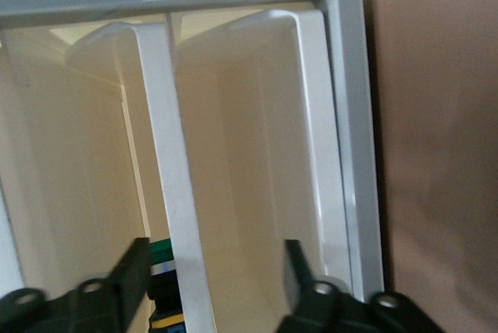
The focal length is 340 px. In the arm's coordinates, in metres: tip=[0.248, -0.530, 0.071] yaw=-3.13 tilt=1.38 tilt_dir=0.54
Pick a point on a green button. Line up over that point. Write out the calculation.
Green button: at (161, 255)
Spot straight below the gripper: (363, 235)
Gap right in the picture ≈ -0.018 m
Gap up in the picture ≈ -0.007 m
Picture right, in the arm's axes = (cos(yaw), sin(yaw)) = (cos(-3.13), sin(-3.13)) = (-1.000, -0.012)
Picture up, in the arm's axes = (-sin(yaw), cos(yaw)) = (0.012, -1.000)
Move = gap right × picture right + gap up × picture up = -0.018 × (-1.000, -0.012) + (-0.007) × (0.012, -1.000) = (0.018, 0.007) m
New position = tip + move = (0.248, -0.530) + (0.018, 0.007) = (0.266, -0.523) m
Length of the move = √(0.018² + 0.007²) = 0.019 m
Lined up before moving (within 0.02 m)? 0.019 < 0.02, so yes
